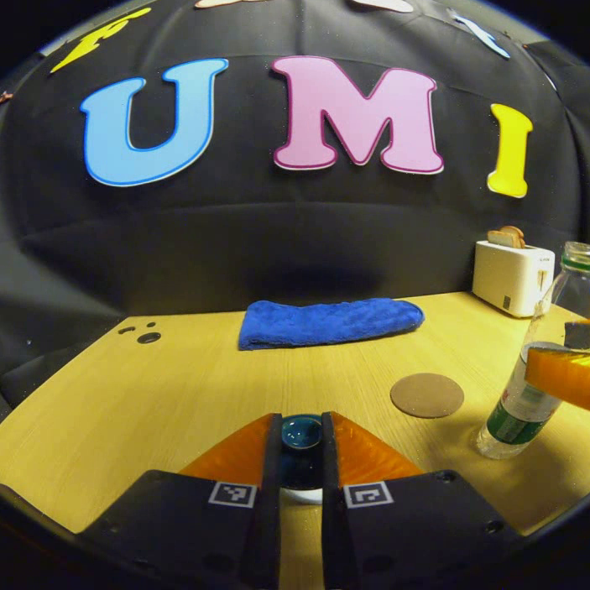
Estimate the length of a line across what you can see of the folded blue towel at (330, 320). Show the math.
True span ≈ 35.0 cm
Endpoints: (241, 326), (425, 315)
Apparent span = √((425 - 241)² + (326 - 315)²) = 184 px
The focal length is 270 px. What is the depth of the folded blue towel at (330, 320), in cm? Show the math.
Distance from the camera = focal length · true span / apparent span = 270 · 35.0 / 184 = 51.4 cm
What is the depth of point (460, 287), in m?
0.63
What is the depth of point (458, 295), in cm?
61.7
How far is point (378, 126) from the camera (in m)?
0.43
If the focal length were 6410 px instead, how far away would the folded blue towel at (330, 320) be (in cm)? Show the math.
Distance from the camera = focal length · true span / apparent span = 6410 · 35.0 / 184 = 1219.3 cm
